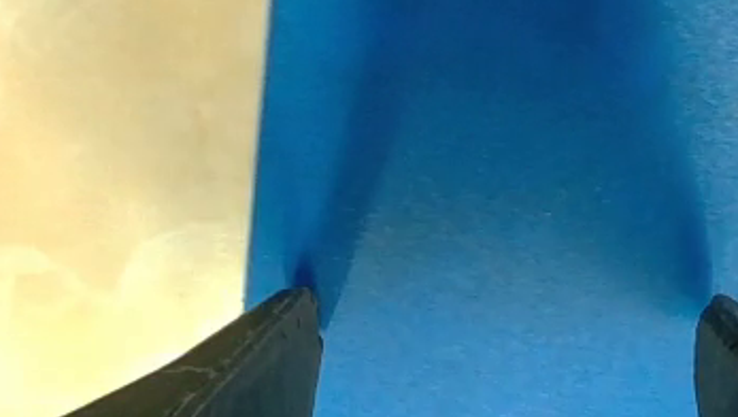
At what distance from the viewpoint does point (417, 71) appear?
0.435 ft

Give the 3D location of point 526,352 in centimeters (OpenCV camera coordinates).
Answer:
(2.8, 2.5, 16.0)

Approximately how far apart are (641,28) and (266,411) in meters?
0.073

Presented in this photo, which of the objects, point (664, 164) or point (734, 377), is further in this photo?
point (664, 164)

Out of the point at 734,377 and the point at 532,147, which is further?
the point at 532,147

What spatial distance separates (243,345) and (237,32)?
0.043m

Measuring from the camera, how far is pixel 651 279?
15.1 centimetres

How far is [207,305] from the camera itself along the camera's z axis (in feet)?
0.516

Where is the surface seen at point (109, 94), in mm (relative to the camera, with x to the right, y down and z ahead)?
(-36, -16, 137)

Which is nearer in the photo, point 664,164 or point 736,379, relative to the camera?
point 736,379

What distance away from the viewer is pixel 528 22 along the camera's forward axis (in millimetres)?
128

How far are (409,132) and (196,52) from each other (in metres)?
0.032

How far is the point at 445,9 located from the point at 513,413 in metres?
0.079

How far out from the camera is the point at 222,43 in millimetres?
132

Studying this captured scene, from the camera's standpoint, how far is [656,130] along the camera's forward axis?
5.34 inches

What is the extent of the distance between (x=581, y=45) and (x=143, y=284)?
8.0 centimetres

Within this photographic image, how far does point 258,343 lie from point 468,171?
4.2 cm

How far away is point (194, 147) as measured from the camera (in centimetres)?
14.1

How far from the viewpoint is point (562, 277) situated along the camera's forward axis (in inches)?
5.95

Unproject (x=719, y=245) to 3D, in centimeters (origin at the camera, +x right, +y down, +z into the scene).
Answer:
(5.8, 0.6, 14.6)

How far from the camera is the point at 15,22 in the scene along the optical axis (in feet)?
0.431
